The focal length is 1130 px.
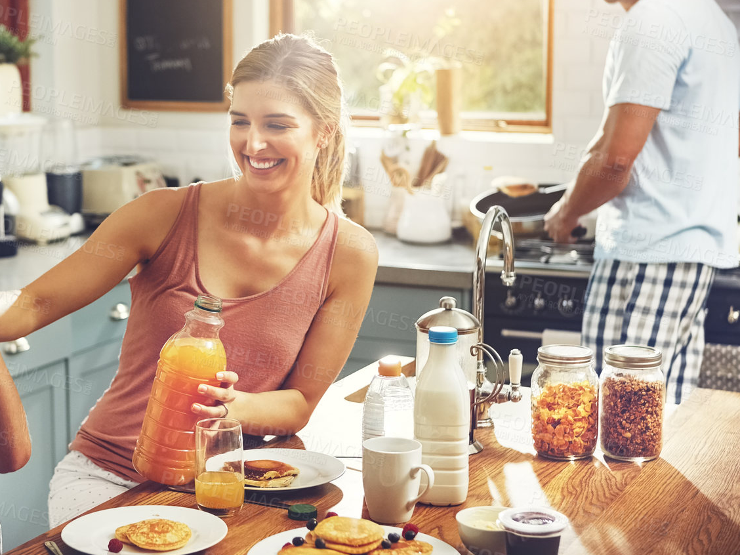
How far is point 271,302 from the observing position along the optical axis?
2080mm

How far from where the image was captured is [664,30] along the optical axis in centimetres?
282

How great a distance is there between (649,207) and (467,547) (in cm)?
168

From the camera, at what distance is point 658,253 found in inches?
117

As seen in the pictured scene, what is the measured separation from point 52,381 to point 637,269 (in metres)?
1.66

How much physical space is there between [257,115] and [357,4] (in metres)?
2.35

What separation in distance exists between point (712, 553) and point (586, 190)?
5.05 ft

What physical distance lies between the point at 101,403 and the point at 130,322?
162mm

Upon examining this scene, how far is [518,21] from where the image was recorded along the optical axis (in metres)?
4.12

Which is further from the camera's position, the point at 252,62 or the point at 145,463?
the point at 252,62

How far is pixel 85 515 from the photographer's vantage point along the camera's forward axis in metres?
1.55

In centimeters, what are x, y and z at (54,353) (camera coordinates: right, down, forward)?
(-90, 22, 318)

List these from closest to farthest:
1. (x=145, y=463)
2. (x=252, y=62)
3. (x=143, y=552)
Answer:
(x=143, y=552) < (x=145, y=463) < (x=252, y=62)

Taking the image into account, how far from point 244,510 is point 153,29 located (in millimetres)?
3157

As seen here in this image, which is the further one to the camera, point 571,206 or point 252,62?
point 571,206

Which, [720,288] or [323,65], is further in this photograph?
[720,288]

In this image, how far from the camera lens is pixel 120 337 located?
3513mm

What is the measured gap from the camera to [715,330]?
3.33 metres

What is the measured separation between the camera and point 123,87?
448 cm

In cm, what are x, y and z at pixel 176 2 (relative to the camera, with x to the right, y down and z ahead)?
(-76, -108, 435)

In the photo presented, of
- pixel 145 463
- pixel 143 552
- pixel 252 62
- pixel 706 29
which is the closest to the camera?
pixel 143 552

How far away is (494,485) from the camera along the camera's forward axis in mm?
1760

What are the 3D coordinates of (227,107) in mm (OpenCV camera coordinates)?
(-556, -664, 4376)
